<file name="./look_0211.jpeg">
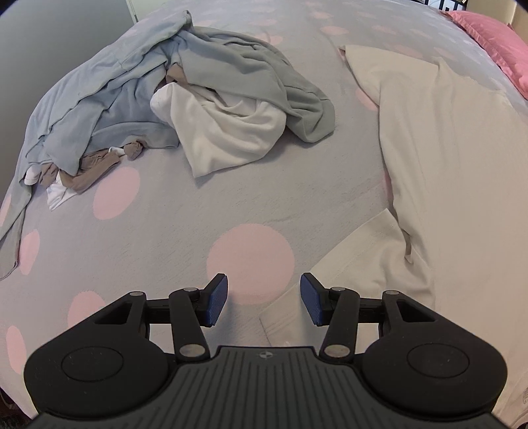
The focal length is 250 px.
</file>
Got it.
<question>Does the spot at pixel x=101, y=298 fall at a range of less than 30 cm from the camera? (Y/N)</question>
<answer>Y</answer>
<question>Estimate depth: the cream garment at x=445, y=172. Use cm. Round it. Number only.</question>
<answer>23</answer>
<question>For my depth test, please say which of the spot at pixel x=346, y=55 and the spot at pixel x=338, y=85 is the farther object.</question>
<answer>spot at pixel x=346, y=55</answer>
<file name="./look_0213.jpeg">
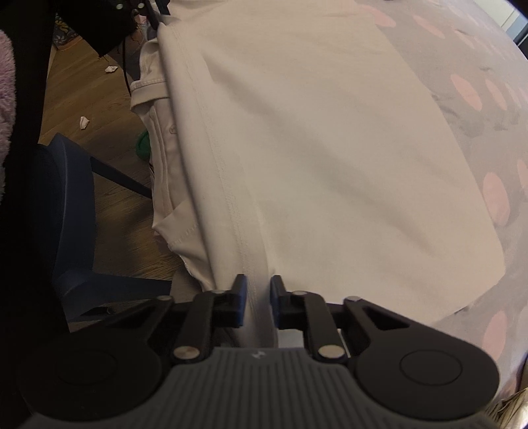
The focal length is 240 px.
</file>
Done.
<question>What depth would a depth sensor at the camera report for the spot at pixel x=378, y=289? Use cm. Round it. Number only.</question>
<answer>17</answer>
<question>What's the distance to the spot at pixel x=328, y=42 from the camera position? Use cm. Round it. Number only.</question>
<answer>22</answer>
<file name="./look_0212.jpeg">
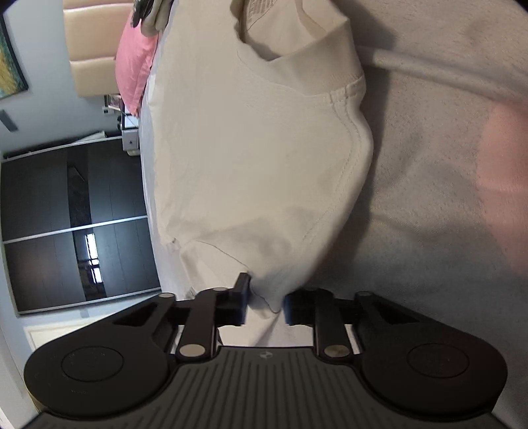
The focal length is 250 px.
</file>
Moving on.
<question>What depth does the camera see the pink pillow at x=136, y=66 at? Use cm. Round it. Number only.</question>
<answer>78</answer>
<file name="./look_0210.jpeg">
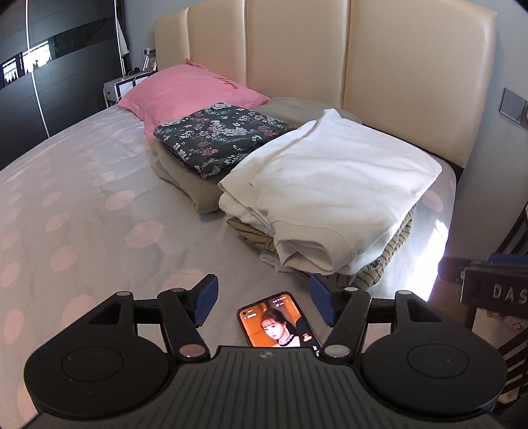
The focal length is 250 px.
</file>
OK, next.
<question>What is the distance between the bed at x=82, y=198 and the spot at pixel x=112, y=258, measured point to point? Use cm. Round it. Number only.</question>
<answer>26</answer>
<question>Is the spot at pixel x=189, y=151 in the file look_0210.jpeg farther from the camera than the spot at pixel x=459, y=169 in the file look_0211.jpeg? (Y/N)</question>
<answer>Y</answer>
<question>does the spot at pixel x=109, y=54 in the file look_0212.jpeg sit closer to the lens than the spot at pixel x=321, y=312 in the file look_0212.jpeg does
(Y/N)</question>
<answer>N</answer>
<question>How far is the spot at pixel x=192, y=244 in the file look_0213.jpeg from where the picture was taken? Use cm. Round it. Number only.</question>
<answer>19</answer>
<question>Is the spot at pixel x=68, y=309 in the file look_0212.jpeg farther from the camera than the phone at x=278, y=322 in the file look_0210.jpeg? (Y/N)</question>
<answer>Y</answer>
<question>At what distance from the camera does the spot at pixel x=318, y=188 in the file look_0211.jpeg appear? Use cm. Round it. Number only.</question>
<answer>23</answer>
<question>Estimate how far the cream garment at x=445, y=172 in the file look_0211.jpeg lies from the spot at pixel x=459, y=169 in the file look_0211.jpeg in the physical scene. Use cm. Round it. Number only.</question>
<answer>3</answer>
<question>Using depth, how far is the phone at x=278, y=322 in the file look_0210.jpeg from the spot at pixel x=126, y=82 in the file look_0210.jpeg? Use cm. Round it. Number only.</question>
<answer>181</answer>
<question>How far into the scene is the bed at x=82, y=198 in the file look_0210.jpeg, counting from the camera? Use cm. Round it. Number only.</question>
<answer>48</answer>
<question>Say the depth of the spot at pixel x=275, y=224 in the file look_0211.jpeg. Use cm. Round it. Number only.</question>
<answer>22</answer>
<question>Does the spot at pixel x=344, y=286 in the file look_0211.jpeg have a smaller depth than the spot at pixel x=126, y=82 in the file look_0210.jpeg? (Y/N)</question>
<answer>Y</answer>
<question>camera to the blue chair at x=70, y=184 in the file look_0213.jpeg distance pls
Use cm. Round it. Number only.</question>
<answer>23</answer>
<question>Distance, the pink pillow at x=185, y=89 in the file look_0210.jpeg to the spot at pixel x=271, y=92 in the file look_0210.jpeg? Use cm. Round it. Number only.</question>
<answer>36</answer>
